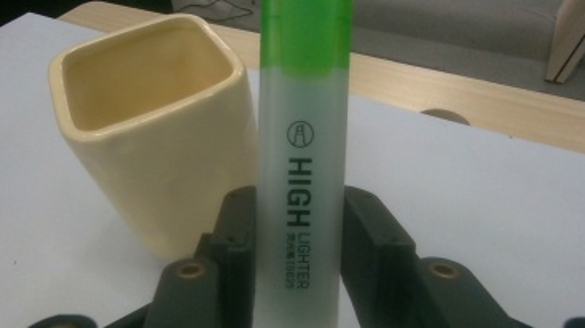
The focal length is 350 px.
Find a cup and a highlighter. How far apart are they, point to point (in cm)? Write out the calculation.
Cup: pixel (149, 85), depth ≈ 20.6 cm
Highlighter: pixel (303, 24), depth ≈ 7.9 cm
Difference in the image plane ≈ 8.3 cm
Depth difference = 20.6 - 7.9 = 12.7 cm
Distance = √(difference in the image plane² + depth difference²) = √(8.3² + 12.7²) = 15.2 cm
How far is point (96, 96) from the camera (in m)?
0.192
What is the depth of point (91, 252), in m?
0.235
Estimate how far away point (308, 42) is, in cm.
8.0
